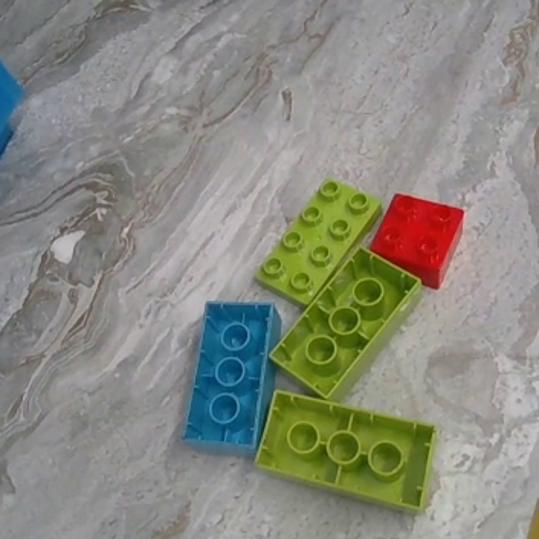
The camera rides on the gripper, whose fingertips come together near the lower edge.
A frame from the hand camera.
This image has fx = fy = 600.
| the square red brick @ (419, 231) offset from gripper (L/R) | 84 millimetres right |
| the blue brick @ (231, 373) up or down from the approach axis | down |
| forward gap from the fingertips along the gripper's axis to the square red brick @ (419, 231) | 182 millimetres |
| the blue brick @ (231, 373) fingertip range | 168 millimetres |
